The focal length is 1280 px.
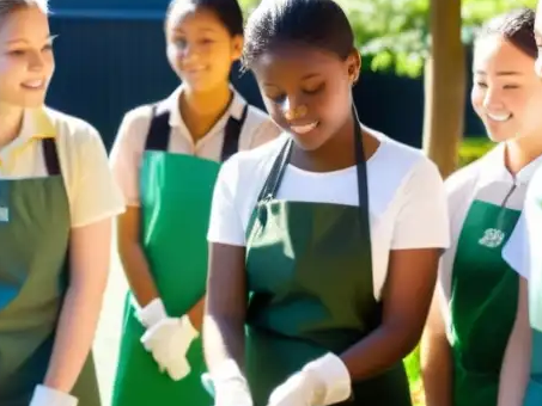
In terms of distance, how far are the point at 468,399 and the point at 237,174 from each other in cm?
58

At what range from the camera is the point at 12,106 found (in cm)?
252

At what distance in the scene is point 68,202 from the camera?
2520 millimetres

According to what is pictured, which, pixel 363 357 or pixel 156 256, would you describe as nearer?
pixel 363 357

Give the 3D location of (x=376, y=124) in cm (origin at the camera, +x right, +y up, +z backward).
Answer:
(93, 69, -1135)

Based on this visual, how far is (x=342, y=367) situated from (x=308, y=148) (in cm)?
37

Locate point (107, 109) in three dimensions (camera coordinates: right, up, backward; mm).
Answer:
(-1465, 837, -11474)

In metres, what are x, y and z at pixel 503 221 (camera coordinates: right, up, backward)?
(0.41, -0.03, -2.26)

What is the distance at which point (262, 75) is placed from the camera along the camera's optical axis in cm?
196

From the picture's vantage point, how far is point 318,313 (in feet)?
6.81

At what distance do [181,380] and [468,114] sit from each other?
9.90 m

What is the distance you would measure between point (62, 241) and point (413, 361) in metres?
2.10

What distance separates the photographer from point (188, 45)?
10.4 feet

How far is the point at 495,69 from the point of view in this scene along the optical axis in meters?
2.39

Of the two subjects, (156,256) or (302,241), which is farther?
(156,256)

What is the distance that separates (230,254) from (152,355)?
1167 mm

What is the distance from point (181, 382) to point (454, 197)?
1.12m

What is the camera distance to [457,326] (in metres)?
2.28

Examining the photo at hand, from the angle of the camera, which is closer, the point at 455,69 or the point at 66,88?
the point at 455,69

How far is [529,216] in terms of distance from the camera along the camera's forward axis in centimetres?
192

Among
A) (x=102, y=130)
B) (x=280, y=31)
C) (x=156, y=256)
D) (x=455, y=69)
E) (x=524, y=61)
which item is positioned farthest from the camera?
(x=102, y=130)

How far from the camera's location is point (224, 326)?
2067 mm

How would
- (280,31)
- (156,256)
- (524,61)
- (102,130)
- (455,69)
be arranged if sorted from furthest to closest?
(102,130) → (455,69) → (156,256) → (524,61) → (280,31)
